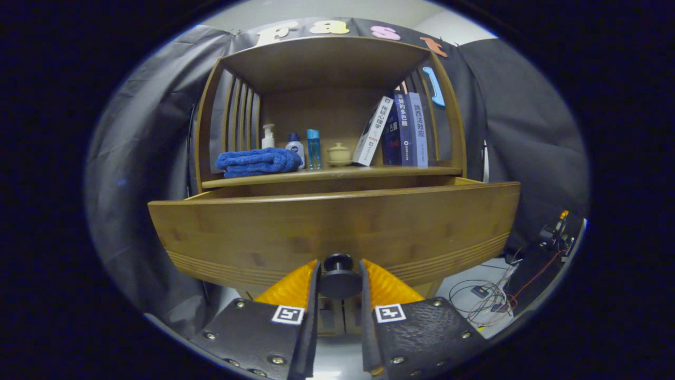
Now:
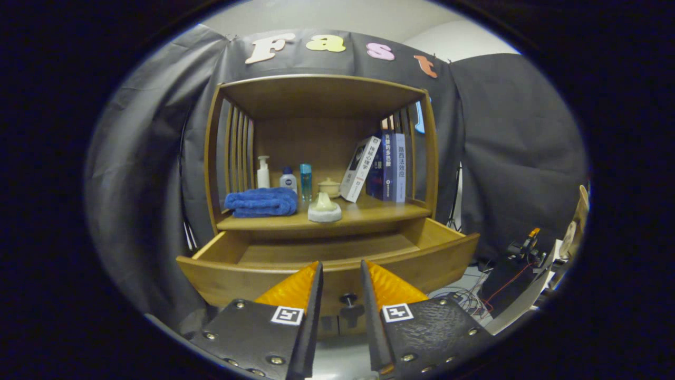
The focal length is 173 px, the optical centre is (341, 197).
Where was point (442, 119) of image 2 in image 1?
[460, 95]
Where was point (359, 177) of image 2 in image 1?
[372, 137]
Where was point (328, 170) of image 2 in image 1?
[340, 138]
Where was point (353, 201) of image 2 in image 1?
[366, 165]
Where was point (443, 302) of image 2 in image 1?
on the gripper
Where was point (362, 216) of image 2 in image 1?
[373, 170]
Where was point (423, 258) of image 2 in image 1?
[462, 201]
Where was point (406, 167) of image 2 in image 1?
[426, 129]
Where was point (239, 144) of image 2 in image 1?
[242, 112]
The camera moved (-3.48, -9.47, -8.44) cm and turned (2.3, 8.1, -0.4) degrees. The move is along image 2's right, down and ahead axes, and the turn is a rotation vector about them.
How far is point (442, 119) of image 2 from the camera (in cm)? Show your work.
Same point in image 1: (460, 95)
Lens distortion: too large to triangulate
Depth by eye: about 81.4 cm
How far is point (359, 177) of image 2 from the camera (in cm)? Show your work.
Same point in image 1: (372, 137)
Lens distortion: too large to triangulate
Depth by eye: about 54.1 cm
